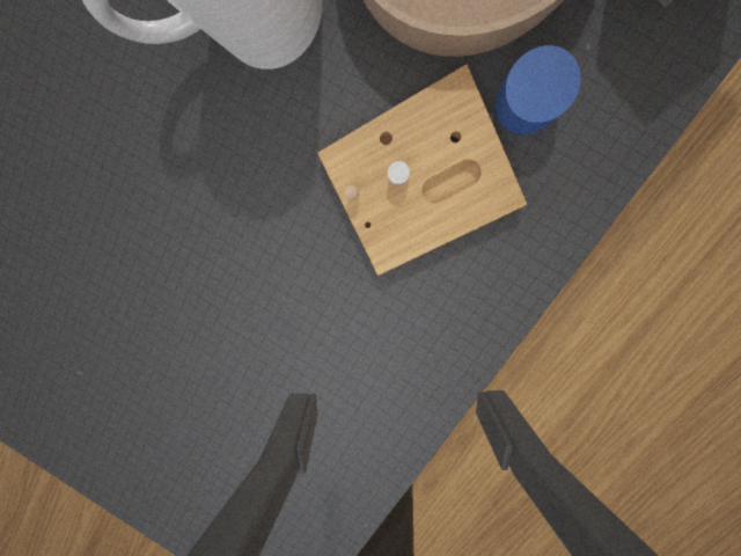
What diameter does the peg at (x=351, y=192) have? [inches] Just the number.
0.3
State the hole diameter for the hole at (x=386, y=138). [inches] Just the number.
0.3
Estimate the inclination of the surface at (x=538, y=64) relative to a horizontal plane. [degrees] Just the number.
0
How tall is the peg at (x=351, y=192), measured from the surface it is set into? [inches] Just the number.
0.3
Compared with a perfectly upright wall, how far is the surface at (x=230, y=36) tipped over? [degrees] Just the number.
5
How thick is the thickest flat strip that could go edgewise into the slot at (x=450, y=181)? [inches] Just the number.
0.6
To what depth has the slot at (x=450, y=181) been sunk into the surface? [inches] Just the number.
0.2
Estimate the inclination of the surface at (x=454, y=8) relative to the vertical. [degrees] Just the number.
90
